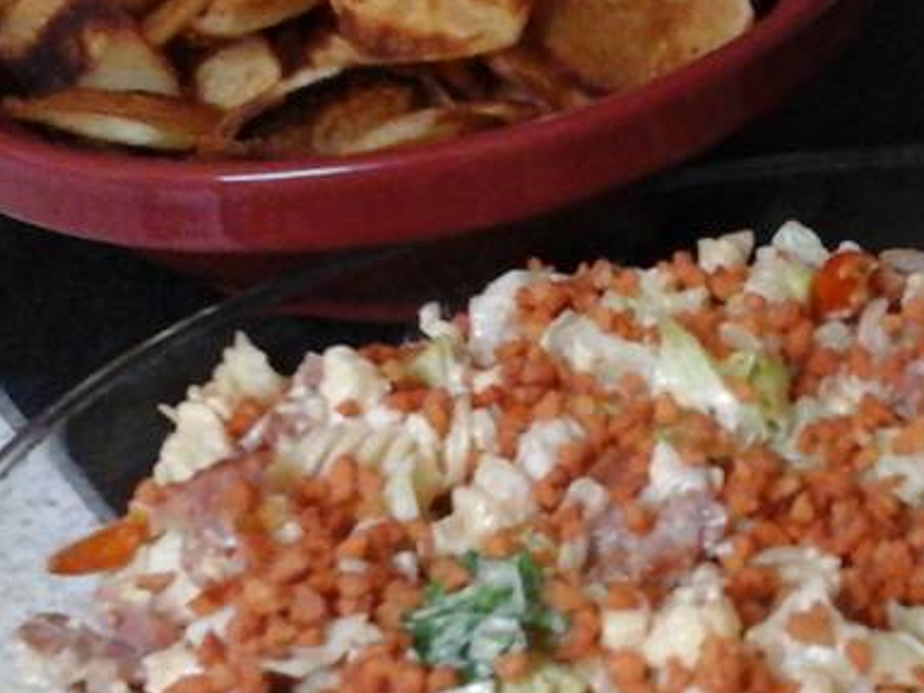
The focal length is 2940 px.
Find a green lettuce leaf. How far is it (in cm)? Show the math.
Pixel: (484, 617)
Endpoints: (412, 646), (540, 595)
Apparent size = √((540 - 412)² + (646 - 595)²) = 138 px
Physical size ≈ 2.4 cm
Distance from the camera = focal length · physical size / apparent size = 2940 · 2.4 / 138 = 51.1 cm
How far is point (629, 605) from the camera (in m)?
0.502
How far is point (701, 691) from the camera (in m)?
0.487
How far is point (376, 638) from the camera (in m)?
0.509
